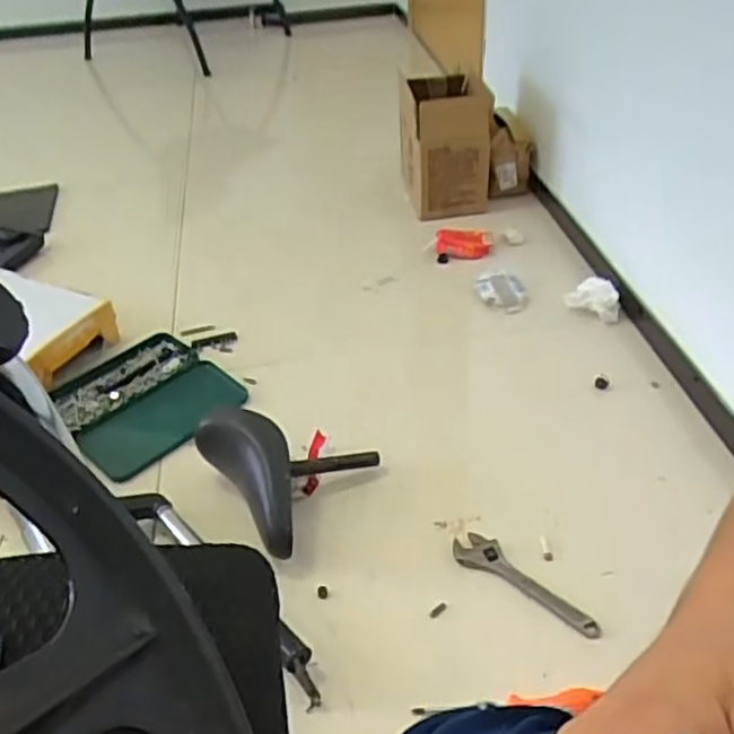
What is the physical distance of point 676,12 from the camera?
59.6 cm

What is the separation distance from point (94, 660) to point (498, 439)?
85.8cm

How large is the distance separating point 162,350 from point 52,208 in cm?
74.9

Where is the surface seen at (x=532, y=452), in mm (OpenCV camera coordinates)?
(233, 120, 1061)

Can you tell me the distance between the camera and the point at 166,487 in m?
1.02

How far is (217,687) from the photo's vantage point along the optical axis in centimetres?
32.3

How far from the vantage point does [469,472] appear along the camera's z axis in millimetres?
1045

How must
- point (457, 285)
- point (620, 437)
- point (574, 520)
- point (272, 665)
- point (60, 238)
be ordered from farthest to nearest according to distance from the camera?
point (60, 238), point (457, 285), point (620, 437), point (574, 520), point (272, 665)

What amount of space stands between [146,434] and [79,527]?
0.84 m

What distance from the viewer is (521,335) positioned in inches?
50.95

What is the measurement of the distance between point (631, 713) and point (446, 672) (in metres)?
0.69

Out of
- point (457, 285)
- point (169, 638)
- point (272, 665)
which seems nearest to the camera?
point (169, 638)

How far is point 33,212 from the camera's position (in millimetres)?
1767

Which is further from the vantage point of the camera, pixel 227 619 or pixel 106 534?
pixel 227 619

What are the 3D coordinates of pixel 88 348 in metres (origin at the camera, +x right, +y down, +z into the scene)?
(-0.465, -0.031, 1.256)

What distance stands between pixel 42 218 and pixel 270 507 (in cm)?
119.8

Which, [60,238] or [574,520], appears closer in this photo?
[574,520]

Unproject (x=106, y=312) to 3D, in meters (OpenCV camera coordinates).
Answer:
(-0.442, -0.093, 1.279)

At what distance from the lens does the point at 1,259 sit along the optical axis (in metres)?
1.58

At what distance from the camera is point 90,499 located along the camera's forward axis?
323mm

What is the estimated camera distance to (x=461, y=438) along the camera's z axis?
111.3 cm

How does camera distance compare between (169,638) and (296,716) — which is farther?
(296,716)

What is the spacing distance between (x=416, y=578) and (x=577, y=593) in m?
0.19
